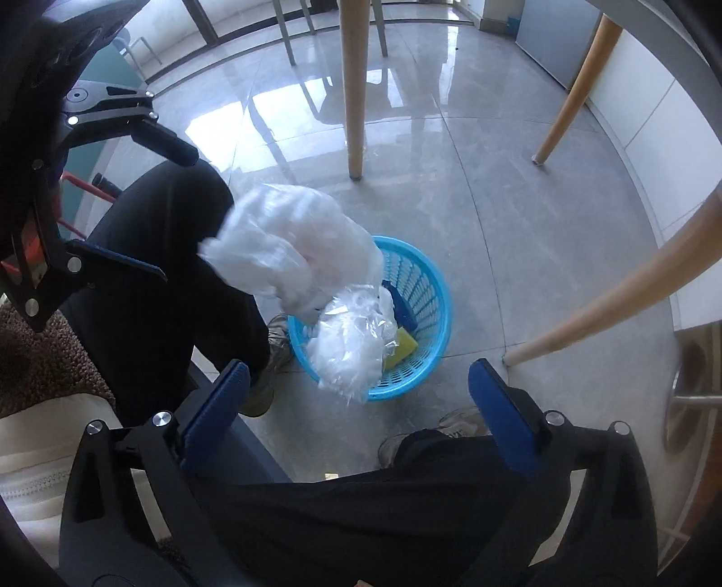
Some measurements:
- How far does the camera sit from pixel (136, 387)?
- about 18.6 centimeters
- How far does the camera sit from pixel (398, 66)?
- about 92.3 centimeters
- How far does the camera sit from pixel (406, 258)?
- about 47.2 centimeters
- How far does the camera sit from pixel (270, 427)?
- about 61.0 centimeters
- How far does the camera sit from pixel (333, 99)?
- about 89.0 centimeters
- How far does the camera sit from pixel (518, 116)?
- about 78.7 centimeters
